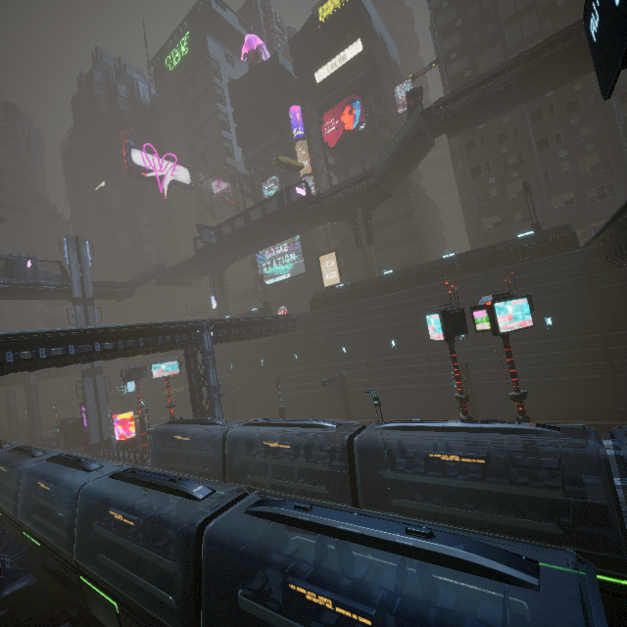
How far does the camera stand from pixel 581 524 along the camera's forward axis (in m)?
10.6

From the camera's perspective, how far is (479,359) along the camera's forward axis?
25.9m

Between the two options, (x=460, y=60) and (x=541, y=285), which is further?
(x=460, y=60)

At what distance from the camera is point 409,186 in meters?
40.8

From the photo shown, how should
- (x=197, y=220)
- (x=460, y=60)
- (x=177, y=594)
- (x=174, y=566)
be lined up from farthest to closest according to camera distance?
(x=197, y=220) → (x=460, y=60) → (x=177, y=594) → (x=174, y=566)

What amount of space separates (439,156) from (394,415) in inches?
2908

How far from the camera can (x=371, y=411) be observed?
104 feet

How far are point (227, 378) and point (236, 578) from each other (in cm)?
3700

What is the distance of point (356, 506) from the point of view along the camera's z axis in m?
13.0

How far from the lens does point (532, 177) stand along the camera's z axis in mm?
32000

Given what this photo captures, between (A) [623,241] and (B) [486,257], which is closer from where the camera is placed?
(A) [623,241]

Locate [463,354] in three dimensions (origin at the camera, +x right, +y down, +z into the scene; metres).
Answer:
(12.70, 3.43, 26.47)

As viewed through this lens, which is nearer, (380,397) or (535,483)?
(535,483)

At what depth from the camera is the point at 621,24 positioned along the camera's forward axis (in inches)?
201

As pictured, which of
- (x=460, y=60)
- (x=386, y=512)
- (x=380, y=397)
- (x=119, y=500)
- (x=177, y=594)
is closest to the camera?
(x=177, y=594)

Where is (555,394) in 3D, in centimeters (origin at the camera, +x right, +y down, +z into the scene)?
(1793, 598, 2319)

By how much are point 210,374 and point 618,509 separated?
23.9m

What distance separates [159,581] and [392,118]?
172 feet

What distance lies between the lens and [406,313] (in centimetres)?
2917

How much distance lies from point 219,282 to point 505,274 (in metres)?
39.2

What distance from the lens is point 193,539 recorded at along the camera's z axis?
831 centimetres

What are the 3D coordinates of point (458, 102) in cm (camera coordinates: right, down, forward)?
(1233, -1790, 2658)

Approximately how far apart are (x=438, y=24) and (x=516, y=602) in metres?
49.7
